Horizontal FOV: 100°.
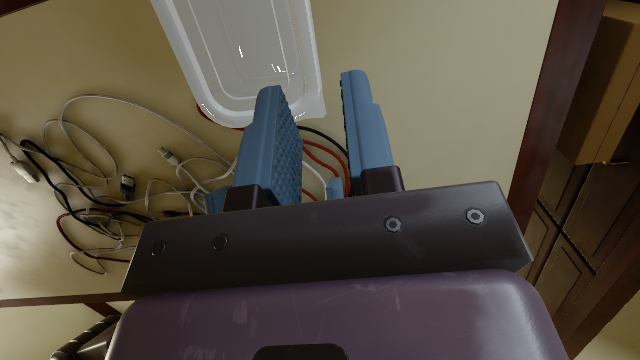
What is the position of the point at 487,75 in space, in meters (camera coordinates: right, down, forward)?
(0.143, -0.089, 0.231)

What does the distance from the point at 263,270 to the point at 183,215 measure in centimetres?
36.3

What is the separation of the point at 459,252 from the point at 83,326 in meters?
3.133

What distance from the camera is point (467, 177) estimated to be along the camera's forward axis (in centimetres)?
30.1

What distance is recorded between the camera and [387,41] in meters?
0.220

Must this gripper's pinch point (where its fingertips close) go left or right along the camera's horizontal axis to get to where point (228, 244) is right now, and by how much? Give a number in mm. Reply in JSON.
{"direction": "left", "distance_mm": 23}

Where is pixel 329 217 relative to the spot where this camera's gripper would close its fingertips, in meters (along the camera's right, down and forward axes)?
(0.003, 0.041, -0.060)

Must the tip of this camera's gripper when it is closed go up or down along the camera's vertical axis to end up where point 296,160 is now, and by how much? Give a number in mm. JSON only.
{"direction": "down", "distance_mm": 23}

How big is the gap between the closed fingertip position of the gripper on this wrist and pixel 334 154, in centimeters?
16.4

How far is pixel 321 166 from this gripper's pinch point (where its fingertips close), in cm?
18.0

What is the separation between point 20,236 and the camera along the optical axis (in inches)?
17.41

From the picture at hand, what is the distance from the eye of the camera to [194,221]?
75mm

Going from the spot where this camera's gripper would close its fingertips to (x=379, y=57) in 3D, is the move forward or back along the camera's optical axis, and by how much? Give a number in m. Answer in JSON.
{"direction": "forward", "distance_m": 0.101}

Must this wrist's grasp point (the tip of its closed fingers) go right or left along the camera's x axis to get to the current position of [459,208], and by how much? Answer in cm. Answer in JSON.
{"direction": "right", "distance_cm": 3.2}

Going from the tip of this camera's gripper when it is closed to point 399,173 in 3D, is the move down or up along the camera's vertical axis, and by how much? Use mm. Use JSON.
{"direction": "down", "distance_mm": 30}

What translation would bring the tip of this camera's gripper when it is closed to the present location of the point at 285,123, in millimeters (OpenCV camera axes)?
(-14, 9, -16)

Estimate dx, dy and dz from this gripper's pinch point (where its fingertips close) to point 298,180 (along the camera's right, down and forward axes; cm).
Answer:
(-0.9, 3.2, -0.5)

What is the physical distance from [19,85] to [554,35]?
482mm

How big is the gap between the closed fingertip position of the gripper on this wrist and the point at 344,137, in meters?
0.155

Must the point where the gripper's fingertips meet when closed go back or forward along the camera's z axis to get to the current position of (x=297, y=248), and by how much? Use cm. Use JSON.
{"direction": "back", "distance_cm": 6.3}
